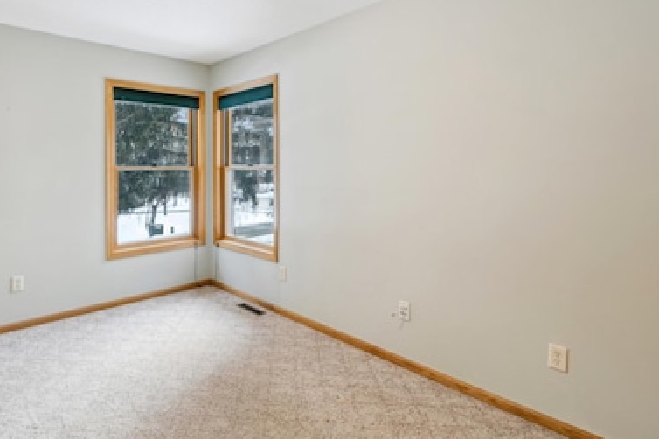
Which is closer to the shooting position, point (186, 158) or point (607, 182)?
point (607, 182)

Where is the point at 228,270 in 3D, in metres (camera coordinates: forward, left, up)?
(4.37, 1.11, -0.51)

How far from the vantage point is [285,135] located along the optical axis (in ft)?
11.7

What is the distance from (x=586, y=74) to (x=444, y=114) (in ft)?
2.35

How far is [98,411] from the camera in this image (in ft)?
7.36

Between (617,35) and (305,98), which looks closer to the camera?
(617,35)

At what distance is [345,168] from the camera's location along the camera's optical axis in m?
3.18

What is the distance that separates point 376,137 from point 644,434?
199 centimetres

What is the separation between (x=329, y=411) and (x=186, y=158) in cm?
293

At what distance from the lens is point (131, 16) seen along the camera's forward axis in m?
2.76

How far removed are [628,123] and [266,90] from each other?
2.61 meters

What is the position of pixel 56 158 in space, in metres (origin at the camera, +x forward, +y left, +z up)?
(3.23, 2.36, 0.53)

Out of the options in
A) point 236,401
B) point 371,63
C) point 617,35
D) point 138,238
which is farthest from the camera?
point 138,238

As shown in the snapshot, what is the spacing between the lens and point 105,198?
142 inches

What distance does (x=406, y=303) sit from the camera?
2.95 m

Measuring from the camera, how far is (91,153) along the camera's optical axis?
11.3ft

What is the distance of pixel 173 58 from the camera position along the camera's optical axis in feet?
12.8

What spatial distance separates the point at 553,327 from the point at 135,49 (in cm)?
386

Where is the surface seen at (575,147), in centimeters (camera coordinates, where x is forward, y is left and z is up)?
(219, -117, 37)

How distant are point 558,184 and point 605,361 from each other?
84cm

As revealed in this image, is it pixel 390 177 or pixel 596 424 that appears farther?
pixel 390 177

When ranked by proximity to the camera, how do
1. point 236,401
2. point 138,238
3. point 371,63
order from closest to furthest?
point 236,401 < point 371,63 < point 138,238

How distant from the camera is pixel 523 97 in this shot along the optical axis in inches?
90.8
